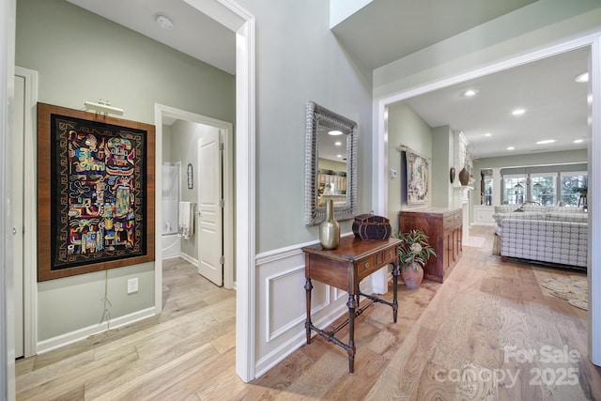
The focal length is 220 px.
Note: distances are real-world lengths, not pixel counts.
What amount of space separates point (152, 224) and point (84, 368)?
1.12 meters

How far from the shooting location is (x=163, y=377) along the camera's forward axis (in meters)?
1.41

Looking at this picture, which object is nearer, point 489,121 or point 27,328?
point 27,328

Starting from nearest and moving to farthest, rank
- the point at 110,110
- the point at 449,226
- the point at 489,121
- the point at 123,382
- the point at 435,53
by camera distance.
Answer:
the point at 123,382 → the point at 110,110 → the point at 435,53 → the point at 449,226 → the point at 489,121

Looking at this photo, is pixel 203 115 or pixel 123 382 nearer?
pixel 123 382

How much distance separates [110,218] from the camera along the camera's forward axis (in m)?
1.93

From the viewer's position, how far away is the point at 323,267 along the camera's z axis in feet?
5.15

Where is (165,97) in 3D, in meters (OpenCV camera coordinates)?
(-1.34, -1.02, 2.21)

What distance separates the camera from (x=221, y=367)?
149 cm

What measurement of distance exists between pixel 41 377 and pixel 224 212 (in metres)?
1.81

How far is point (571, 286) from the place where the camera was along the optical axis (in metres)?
2.69

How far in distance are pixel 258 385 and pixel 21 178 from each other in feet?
6.93

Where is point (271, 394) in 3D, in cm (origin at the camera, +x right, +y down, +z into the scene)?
(-16, 112, 128)

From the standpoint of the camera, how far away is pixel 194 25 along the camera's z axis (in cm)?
193

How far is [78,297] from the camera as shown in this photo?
178cm

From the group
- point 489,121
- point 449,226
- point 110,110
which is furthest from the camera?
point 489,121

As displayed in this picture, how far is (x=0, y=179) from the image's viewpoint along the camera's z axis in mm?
733

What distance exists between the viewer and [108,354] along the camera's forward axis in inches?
63.7

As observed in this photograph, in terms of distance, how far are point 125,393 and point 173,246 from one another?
129 inches

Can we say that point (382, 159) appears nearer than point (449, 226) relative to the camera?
Yes

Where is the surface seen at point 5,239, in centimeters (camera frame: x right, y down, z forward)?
(-99, 13, 75)

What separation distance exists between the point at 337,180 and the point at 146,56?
2.13m

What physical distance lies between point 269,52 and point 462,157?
550cm
